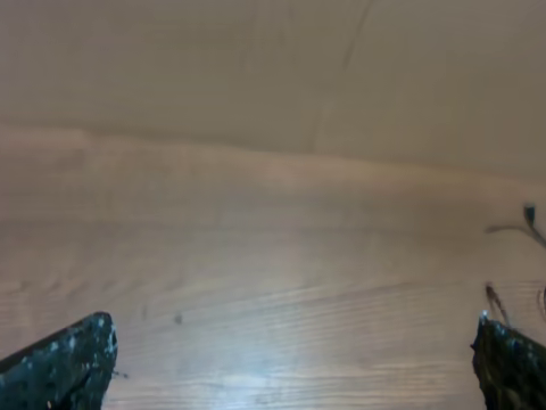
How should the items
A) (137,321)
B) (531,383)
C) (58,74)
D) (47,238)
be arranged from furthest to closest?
(58,74), (47,238), (137,321), (531,383)

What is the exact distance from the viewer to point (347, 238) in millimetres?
597

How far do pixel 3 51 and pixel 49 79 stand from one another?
5.5cm

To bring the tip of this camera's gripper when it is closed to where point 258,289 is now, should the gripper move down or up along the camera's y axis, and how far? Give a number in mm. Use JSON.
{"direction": "down", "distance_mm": 84}

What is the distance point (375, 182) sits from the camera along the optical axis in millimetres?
683

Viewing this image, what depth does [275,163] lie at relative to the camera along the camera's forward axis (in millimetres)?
655

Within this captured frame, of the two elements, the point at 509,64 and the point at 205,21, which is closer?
the point at 205,21

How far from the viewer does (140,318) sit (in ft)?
1.527

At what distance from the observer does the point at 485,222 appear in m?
0.687

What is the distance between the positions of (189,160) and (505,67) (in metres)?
0.533

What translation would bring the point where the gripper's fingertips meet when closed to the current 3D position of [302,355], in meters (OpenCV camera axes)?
(0.032, 0.162, 0.383)

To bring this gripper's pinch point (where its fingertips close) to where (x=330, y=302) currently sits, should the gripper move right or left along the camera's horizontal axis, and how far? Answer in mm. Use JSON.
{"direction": "right", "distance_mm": 77}

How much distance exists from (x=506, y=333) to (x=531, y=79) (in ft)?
2.219

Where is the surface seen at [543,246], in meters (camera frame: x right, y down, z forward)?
(0.533, 0.082, 0.684)

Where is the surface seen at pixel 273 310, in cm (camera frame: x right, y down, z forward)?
(0.2, 14.3, 50.4)

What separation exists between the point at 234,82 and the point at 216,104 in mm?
51

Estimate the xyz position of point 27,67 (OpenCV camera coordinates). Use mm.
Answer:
(-328, -184, 520)

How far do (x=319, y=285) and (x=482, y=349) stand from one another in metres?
0.457

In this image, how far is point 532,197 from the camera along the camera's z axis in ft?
2.504

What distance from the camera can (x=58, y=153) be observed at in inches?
22.63

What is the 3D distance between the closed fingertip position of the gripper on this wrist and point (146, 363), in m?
0.404

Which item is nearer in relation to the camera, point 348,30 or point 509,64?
point 348,30

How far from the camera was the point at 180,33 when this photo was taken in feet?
1.614

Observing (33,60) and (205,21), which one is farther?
(33,60)

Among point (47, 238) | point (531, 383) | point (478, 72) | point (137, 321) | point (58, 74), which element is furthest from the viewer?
point (478, 72)

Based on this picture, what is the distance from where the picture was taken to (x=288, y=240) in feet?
1.874

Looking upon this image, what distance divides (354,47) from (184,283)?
15.92 inches
